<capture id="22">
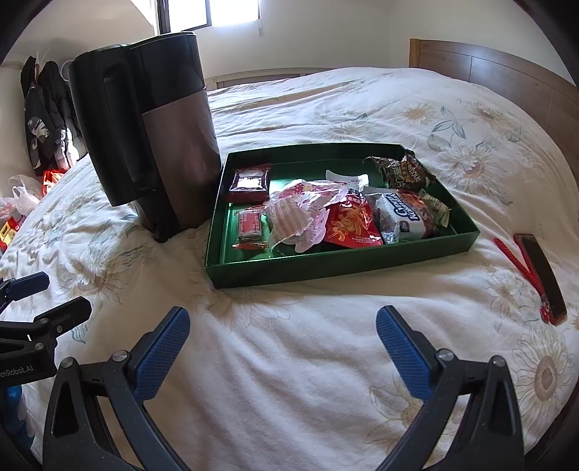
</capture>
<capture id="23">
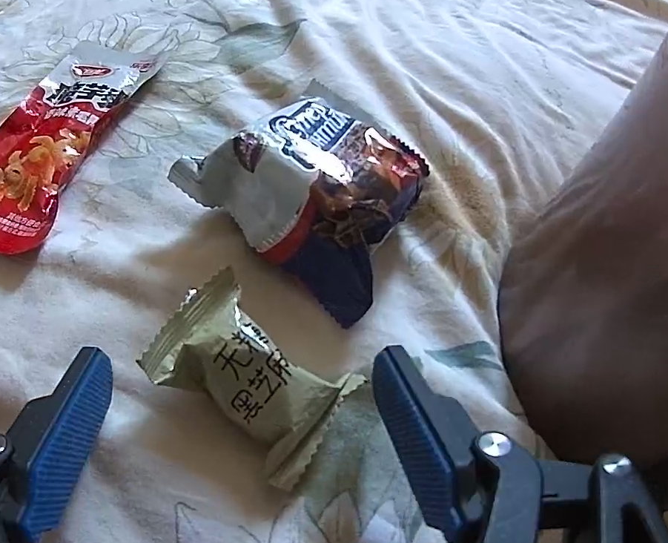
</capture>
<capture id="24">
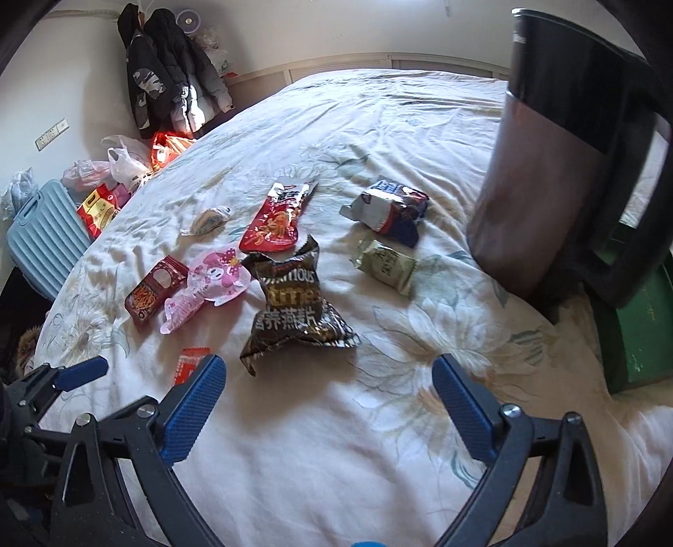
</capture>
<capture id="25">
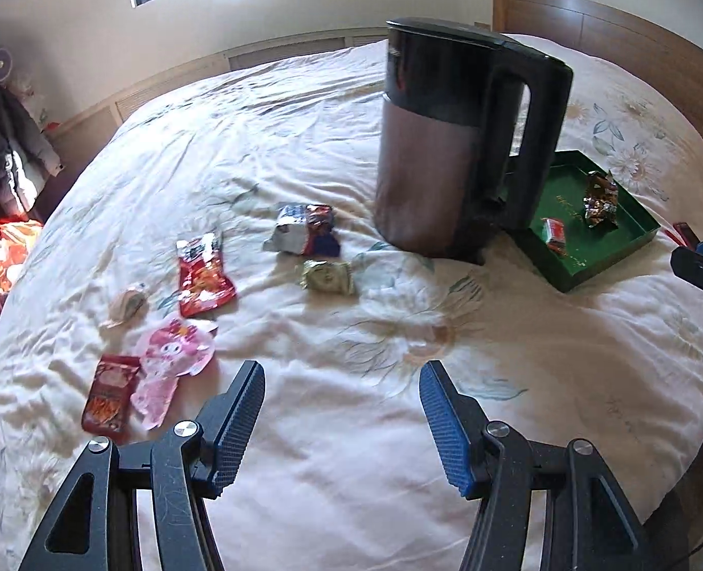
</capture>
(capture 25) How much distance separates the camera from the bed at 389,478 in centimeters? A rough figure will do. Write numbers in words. Seventeen centimetres.
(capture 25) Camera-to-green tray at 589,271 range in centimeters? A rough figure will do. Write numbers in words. Twenty-eight centimetres.
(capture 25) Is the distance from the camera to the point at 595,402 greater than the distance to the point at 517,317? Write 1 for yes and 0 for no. 0
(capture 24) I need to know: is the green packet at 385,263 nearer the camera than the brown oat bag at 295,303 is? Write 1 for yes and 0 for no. 0
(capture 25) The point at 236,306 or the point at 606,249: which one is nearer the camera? The point at 236,306.
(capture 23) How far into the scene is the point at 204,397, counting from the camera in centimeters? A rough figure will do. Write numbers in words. Twelve centimetres.
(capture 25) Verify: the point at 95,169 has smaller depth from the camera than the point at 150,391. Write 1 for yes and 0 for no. 0
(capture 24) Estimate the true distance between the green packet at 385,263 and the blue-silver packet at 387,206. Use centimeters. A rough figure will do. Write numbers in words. Six centimetres.
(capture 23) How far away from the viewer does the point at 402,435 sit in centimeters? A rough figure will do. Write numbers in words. Ten centimetres.
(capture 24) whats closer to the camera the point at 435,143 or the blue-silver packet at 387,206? The blue-silver packet at 387,206.
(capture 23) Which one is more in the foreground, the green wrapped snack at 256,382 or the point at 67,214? The green wrapped snack at 256,382.
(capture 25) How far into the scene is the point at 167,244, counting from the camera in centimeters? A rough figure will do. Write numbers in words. Thirty-five centimetres.
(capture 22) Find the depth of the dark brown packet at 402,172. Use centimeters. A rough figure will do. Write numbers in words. Twenty-five centimetres.
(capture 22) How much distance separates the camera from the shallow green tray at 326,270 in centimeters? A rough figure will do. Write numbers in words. Nineteen centimetres.
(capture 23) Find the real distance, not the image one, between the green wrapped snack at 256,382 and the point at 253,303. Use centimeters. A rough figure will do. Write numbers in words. Four centimetres.
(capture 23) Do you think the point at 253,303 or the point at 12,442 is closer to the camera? The point at 12,442.
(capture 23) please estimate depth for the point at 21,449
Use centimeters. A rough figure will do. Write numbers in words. Seven centimetres.
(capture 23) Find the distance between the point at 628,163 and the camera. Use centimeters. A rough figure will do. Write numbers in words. Twelve centimetres.
